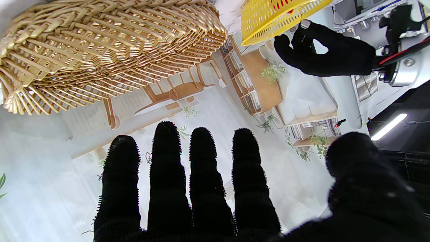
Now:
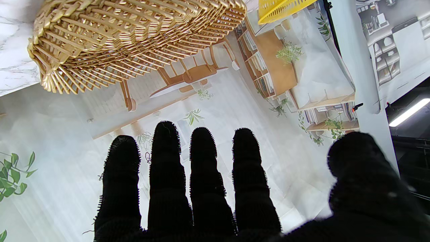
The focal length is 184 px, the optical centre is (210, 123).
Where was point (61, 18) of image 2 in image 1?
[27, 40]
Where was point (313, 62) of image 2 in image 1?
[297, 80]
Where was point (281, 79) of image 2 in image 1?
[267, 96]
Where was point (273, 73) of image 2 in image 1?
[259, 90]
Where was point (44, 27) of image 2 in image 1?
[8, 48]
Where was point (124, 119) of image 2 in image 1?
[106, 138]
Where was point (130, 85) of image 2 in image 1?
[114, 103]
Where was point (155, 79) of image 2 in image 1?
[140, 97]
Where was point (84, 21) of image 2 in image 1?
[53, 42]
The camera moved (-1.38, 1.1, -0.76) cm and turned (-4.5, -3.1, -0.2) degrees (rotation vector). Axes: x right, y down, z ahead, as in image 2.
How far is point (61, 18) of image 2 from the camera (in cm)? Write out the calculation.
Same point in image 1: (27, 40)
Lens distortion: small
Without the rotation = (27, 40) rotated by (4.5, 3.1, 0.2) degrees = (40, 26)
Disparity in x = 40 - 61 = -21 px
Pixels from centre = 40 - 210 = -170 px
Depth = (focal length × move right - pixels from centre × move ahead) / disparity = (184 × (-1.38) - (-170) × (-0.76)) / (-21) = (-253.92 - 129.2) / (-21) = -383.12 / (-21) = 18.2 cm
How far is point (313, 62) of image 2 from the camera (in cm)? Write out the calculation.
Same point in image 1: (297, 80)
Lens distortion: small
Without the rotation = (297, 80) rotated by (4.5, 3.1, 0.2) degrees = (312, 63)
Disparity in x = 312 - 313 = -1 px, too small to triangulate
Estimated depth ≈ 107.3 cm
